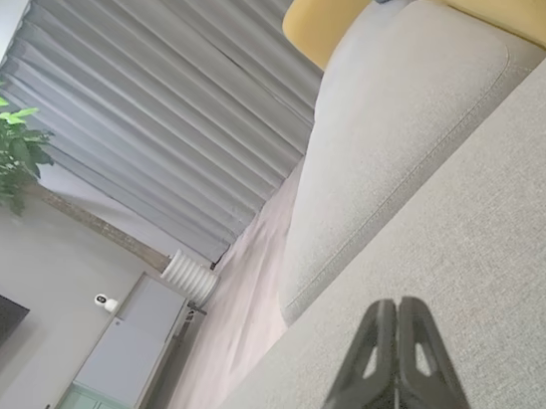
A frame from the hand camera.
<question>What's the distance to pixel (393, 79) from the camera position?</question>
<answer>It's roughly 94.8 cm from the lens.</answer>
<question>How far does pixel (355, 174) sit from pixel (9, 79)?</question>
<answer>About 407.9 cm.</answer>
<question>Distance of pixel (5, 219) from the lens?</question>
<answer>Estimated at 366.8 cm.</answer>
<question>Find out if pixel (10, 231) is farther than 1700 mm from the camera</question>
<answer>Yes.</answer>
